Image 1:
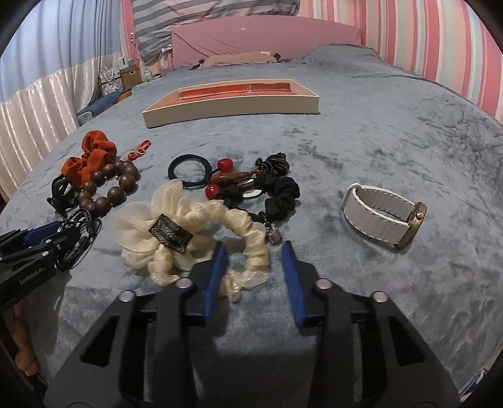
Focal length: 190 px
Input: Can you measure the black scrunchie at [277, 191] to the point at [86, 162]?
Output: The distance is about 28.4 centimeters.
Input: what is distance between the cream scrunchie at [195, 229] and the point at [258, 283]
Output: It's about 5.0 centimeters.
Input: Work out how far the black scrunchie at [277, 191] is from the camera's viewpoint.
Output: About 16.0 centimeters.
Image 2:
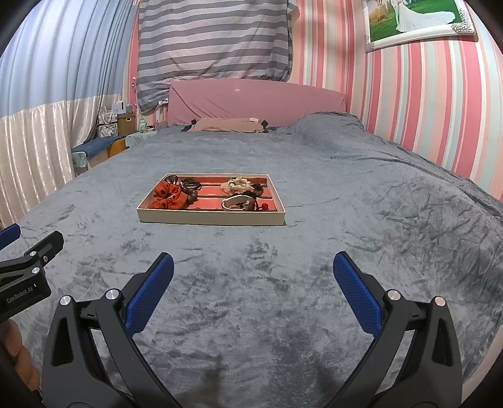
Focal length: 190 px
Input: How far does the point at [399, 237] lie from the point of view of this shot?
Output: Somewhere near 36.5 centimeters.
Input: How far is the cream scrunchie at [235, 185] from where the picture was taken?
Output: About 58.8 centimeters.
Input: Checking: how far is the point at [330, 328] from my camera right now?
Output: Depth: 20.8 centimeters.
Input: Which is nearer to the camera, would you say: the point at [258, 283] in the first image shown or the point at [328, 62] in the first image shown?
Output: Pretty sure it's the point at [258, 283] in the first image shown.
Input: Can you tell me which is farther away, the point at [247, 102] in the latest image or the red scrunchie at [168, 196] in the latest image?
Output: The point at [247, 102] in the latest image is more distant.
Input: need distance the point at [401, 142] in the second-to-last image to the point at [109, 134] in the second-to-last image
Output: Estimated: 59.1 centimeters.
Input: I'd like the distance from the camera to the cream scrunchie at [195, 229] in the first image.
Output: Estimated at 11.3 centimeters.
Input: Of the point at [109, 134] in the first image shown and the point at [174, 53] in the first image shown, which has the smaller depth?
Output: I'd say the point at [109, 134] in the first image shown.
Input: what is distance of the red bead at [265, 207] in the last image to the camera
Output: About 48.1 centimeters.
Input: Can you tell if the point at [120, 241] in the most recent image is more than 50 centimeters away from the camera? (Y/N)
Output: N
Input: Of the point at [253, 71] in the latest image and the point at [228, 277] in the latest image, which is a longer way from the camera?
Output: The point at [253, 71] in the latest image lies farther out.
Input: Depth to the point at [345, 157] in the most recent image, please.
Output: 85.3 centimeters or so.
